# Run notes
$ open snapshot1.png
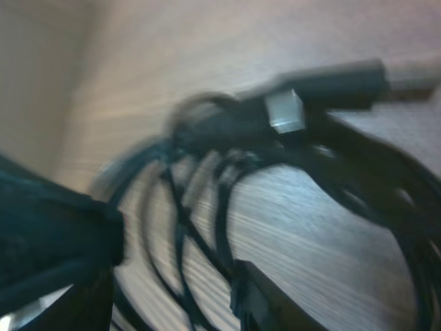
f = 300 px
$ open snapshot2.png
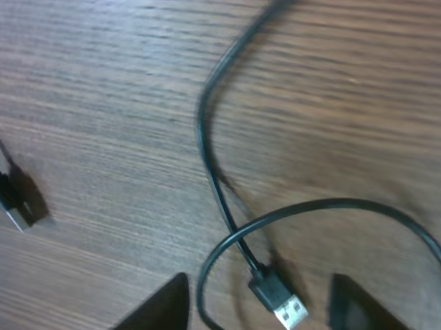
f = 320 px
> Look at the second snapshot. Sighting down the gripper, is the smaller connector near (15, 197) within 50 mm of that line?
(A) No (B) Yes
(A) No
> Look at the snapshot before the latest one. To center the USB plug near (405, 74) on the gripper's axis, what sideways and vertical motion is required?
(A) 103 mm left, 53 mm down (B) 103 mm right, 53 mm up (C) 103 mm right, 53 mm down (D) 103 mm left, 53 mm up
(B) 103 mm right, 53 mm up
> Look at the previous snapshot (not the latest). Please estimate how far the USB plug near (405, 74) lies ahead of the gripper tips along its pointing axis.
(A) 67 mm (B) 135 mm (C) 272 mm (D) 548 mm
(A) 67 mm
